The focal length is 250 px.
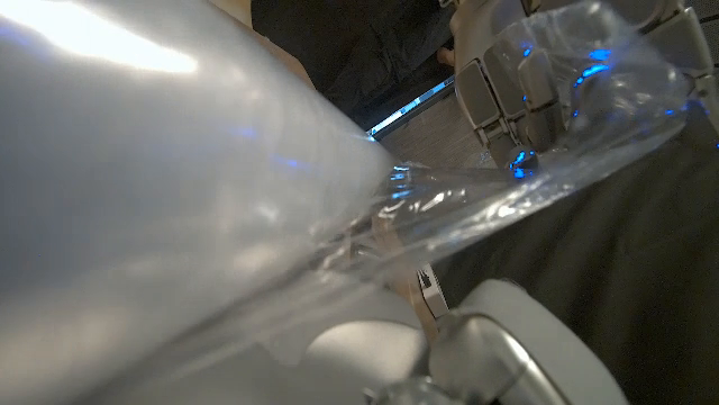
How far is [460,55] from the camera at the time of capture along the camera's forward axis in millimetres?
203

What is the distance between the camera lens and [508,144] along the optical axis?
195 millimetres

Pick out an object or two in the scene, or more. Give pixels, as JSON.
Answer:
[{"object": "grey roll", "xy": [170, 191]}]
